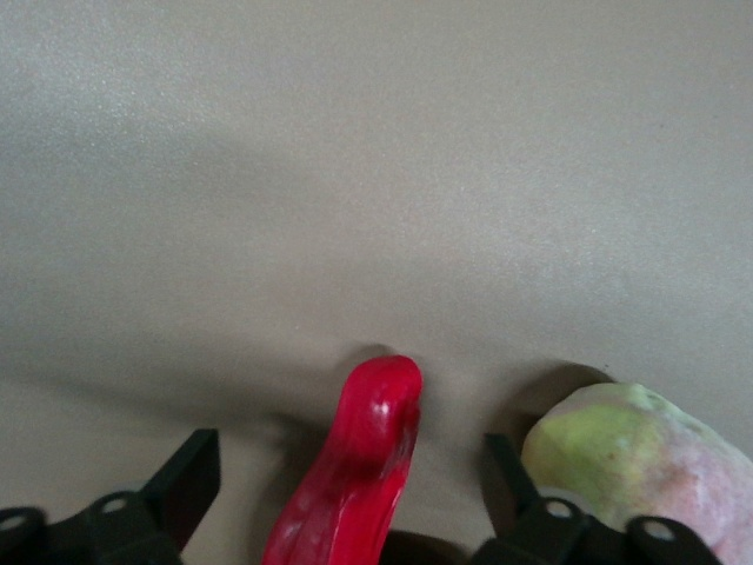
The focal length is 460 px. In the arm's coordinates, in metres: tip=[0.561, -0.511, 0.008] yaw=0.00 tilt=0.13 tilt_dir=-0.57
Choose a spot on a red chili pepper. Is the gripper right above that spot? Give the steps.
Red chili pepper: pixel (353, 471)
Going straight down, the gripper lands at: (351, 460)
Error right in the image ≈ 0.000 m
Error up in the image ≈ 0.006 m, ignoring height (the point only appears below the landing spot because of the viewpoint)
Image right, in the arm's axes = (cos(yaw), sin(yaw)) = (cos(0.00), sin(0.00)) = (1.000, 0.000)
Image up, in the arm's axes = (-sin(yaw), cos(yaw)) = (0.000, 1.000)
Move = error right × image right + error up × image up = 0.000 × (1.000, 0.000) + 0.006 × (0.000, 1.000) = (0.000, 0.006) m
Goal = tip + move = (0.561, -0.511) + (0.000, 0.006) = (0.561, -0.505) m
Length of the move = √(0.000² + 0.006²) = 0.006 m
Lined up (within 0.02 m)? 0.006 < 0.02, so yes
